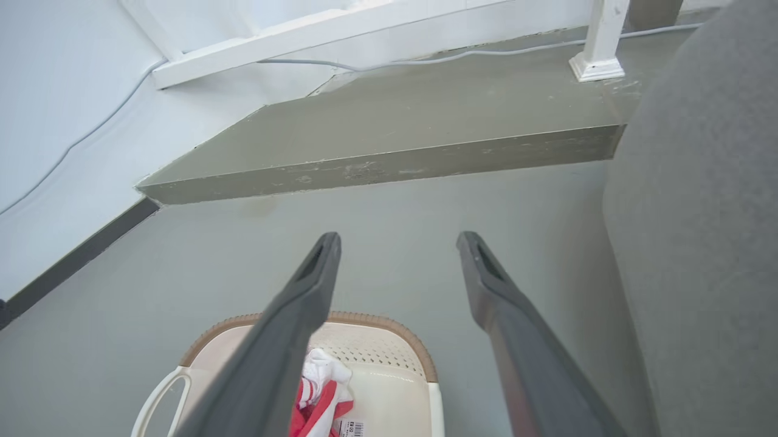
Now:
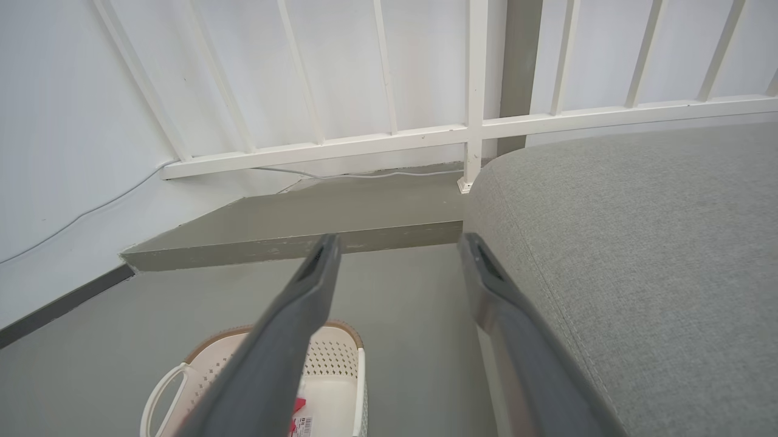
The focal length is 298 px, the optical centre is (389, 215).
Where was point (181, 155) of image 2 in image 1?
[167, 52]
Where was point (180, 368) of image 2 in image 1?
[178, 373]
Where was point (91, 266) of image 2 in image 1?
[109, 203]
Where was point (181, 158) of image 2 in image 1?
[168, 56]
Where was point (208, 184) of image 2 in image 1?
[216, 90]
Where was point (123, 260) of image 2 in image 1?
[141, 193]
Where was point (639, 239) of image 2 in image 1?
out of view
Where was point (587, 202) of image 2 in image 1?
out of view
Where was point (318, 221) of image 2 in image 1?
[357, 135]
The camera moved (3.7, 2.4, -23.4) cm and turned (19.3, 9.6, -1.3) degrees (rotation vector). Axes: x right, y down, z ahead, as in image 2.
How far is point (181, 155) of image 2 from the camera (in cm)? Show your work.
Match in image 1: (167, 52)
Lens distortion: too large to triangulate
Estimated depth ≈ 80.7 cm
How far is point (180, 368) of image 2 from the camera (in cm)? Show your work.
Match in image 1: (178, 373)
Lens distortion: too large to triangulate
Estimated depth ≈ 42.5 cm
